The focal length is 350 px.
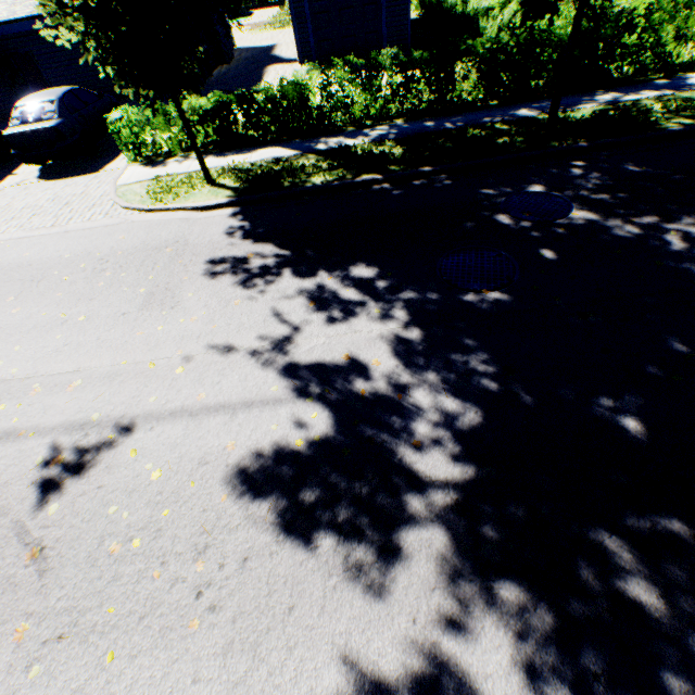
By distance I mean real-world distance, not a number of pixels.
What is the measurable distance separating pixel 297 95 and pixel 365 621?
11090 millimetres

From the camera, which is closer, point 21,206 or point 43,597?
point 43,597

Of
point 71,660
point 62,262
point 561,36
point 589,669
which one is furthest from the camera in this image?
point 561,36

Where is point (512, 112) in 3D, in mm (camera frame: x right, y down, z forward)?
(4276, -6110, 9031)

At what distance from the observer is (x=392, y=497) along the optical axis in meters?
3.22

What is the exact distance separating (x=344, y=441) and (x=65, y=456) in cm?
322

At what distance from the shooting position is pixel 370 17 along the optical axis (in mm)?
15523

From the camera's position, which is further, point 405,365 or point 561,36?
point 561,36

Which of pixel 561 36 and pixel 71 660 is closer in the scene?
pixel 71 660

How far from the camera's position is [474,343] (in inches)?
169

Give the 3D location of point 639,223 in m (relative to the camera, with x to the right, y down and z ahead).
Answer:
(4.59, -1.96, 5.47)

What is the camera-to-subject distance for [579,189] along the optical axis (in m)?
6.36

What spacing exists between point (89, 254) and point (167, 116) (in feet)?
16.2

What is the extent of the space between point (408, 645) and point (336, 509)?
1103 millimetres

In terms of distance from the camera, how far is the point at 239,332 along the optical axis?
16.3ft

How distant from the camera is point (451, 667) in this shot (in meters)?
2.42

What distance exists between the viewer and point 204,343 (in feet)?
16.1

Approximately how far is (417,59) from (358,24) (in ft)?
32.2

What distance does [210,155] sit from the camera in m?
9.73

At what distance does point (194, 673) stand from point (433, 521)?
7.01 feet

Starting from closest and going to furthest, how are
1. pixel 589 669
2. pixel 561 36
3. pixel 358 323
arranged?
pixel 589 669 → pixel 358 323 → pixel 561 36

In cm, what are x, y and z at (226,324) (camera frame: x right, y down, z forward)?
(-178, -34, 512)

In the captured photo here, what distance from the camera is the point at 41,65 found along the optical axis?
52.4 feet
